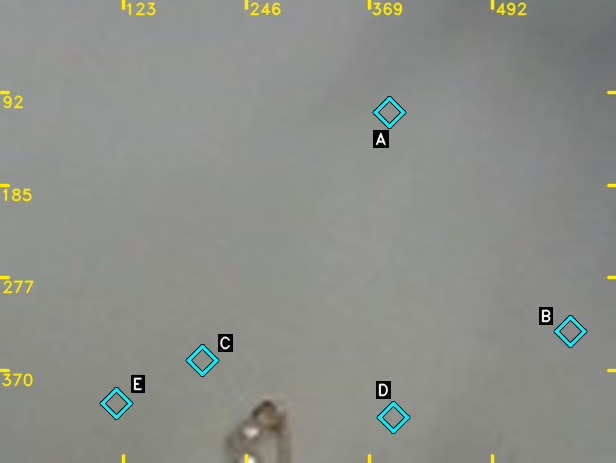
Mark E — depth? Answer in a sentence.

It's 18.6 centimeters away.

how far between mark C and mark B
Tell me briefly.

Roughly 7.5 centimeters in a straight line.

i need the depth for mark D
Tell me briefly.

19.1 centimeters, roughly.

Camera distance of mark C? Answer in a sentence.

Mark C sits about 19.4 centimeters away.

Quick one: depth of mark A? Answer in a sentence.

It's 25.0 centimeters away.

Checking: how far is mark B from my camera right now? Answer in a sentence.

The depth is 21.1 centimeters.

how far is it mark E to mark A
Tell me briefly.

Best guess: 10.3 centimeters.

